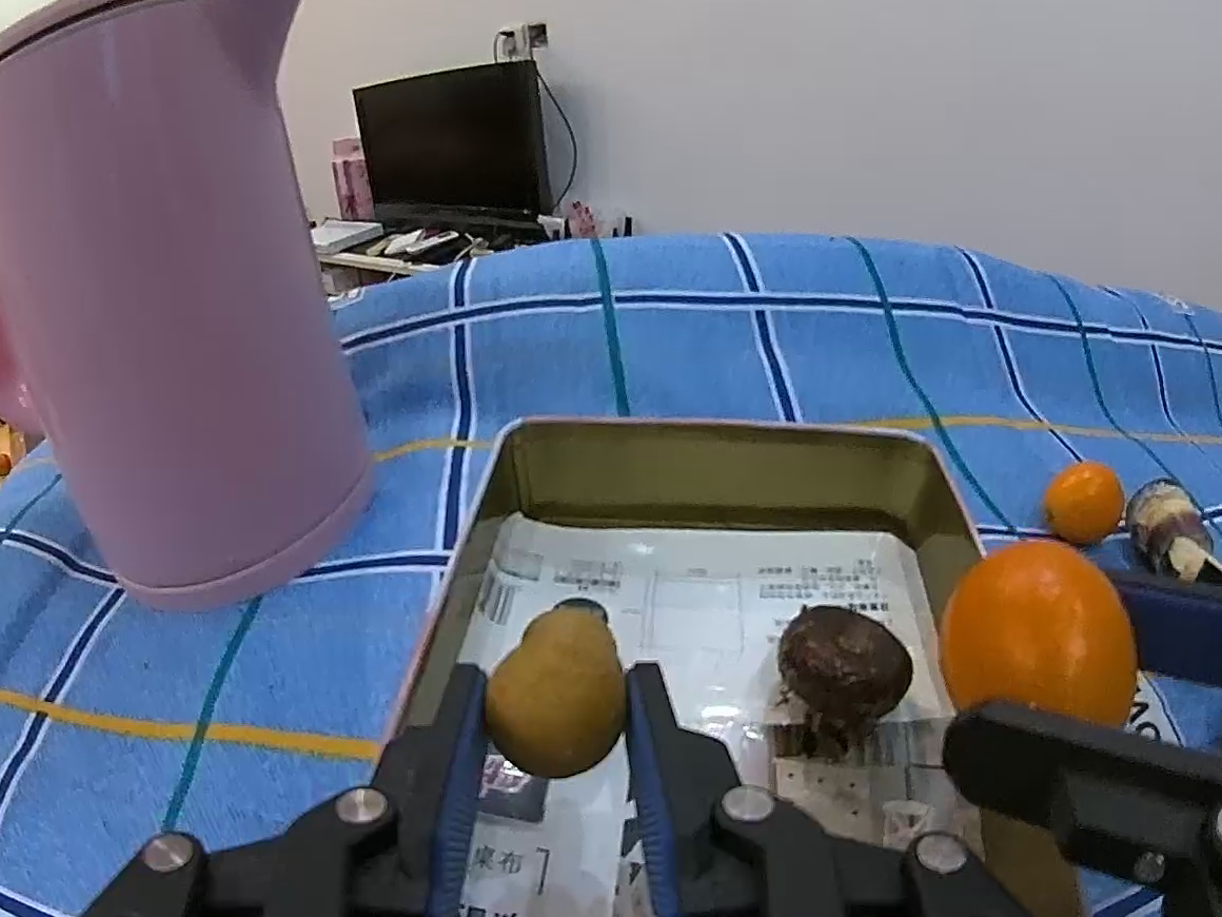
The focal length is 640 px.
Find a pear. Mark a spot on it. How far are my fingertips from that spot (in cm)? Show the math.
Where the fingertips would meet: pixel (556, 688), depth ≈ 13.1 cm
Pear: pixel (556, 697), depth ≈ 10.5 cm
Forward = object depth − fingertip depth = 10.5 − 13.1 = -2.6 cm
Right of the fingertips ≈ 0.0 cm
Down from the fingertips ≈ -0.5 cm
Straight-line distance = √(forward² + right² + down²) = √((-2.6)² + 0.0² + (-0.5)²) = 2.6 cm
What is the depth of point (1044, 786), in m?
0.065
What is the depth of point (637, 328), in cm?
30.7
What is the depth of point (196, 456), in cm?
19.6
